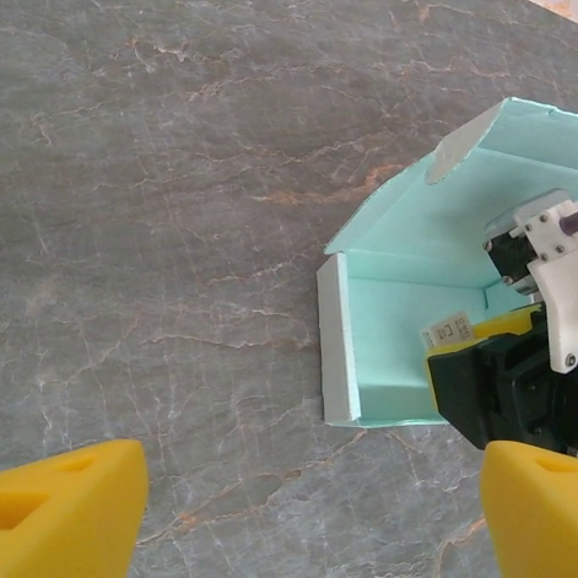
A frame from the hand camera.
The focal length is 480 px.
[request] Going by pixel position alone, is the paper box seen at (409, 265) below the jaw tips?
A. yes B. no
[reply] B
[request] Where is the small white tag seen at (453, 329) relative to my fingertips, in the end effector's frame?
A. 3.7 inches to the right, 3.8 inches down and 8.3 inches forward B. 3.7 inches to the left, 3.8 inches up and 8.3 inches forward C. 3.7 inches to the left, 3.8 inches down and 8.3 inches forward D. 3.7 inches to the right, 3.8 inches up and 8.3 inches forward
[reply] A
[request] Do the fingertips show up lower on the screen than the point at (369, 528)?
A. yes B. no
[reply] B
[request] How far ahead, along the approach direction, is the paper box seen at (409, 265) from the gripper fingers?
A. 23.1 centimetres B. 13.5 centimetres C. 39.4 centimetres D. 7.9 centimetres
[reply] A
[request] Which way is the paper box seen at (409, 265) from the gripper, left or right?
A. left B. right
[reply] B
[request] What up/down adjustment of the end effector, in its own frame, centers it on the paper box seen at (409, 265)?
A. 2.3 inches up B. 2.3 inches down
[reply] B
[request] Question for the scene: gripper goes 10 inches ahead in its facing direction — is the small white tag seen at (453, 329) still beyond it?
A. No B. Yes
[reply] A
